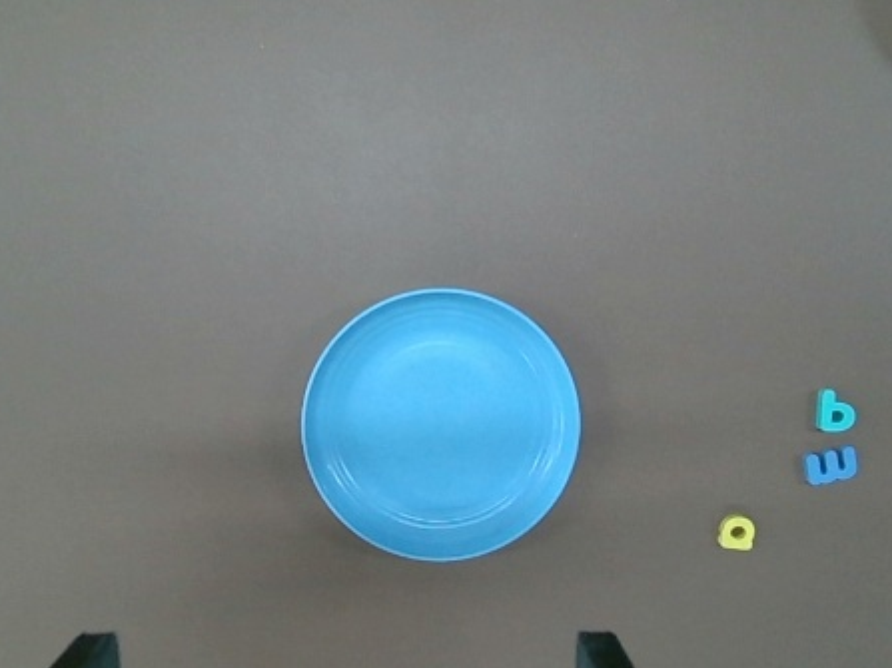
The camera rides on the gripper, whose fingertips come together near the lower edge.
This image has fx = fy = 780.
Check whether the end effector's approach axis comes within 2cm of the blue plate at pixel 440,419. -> Nope.
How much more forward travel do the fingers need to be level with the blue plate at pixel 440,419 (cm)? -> Looks like 40.3cm.
